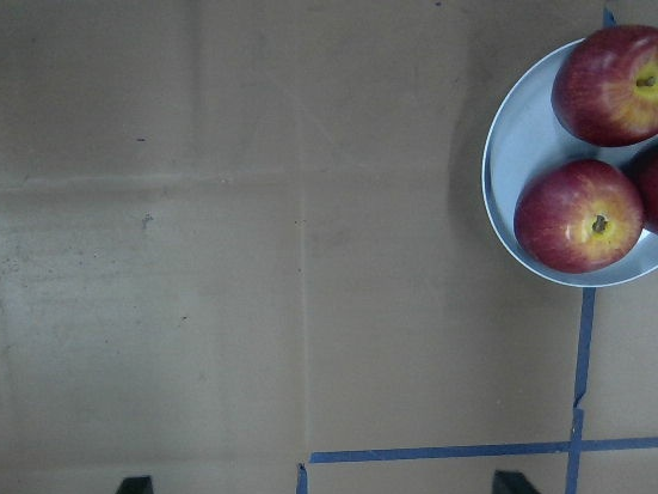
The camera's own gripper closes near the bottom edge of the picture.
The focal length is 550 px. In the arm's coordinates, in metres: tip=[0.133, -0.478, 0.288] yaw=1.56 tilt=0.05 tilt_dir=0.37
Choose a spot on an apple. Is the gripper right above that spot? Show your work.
Apple: at (579, 212)
Going straight down, the gripper lands at: (289, 307)
Offset right in the picture ≈ 0.191 m
Offset up in the picture ≈ 0.072 m
Picture right, in the arm's axes = (cos(yaw), sin(yaw)) = (cos(1.56), sin(1.56)) = (0.011, 1.000)
Picture up, in the arm's axes = (-sin(yaw), cos(yaw)) = (-1.000, 0.011)
Move = offset right * picture right + offset up * picture up = 0.191 * (0.011, 1.000) + 0.072 * (-1.000, 0.011) = (-0.070, 0.192) m
New position = tip + move = (0.133, -0.478) + (-0.070, 0.192) = (0.063, -0.286) m
Distance to move = sqrt((-0.070)^2 + 0.192^2) = 0.204 m
Lined up (within 0.02 m)? 0.204 >= 0.02, so no
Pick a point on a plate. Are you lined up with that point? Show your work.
Plate: at (527, 144)
Going straight down, the gripper lands at: (289, 307)
Offset right in the picture ≈ 0.182 m
Offset up in the picture ≈ 0.123 m
Picture right, in the arm's axes = (cos(yaw), sin(yaw)) = (cos(1.56), sin(1.56)) = (0.011, 1.000)
Picture up, in the arm's axes = (-sin(yaw), cos(yaw)) = (-1.000, 0.011)
Move = offset right * picture right + offset up * picture up = 0.182 * (0.011, 1.000) + 0.123 * (-1.000, 0.011) = (-0.121, 0.183) m
New position = tip + move = (0.133, -0.478) + (-0.121, 0.183) = (0.012, -0.295) m
Distance to move = sqrt((-0.121)^2 + 0.183^2) = 0.219 m
Lined up (within 0.02 m)? 0.219 >= 0.02, so no
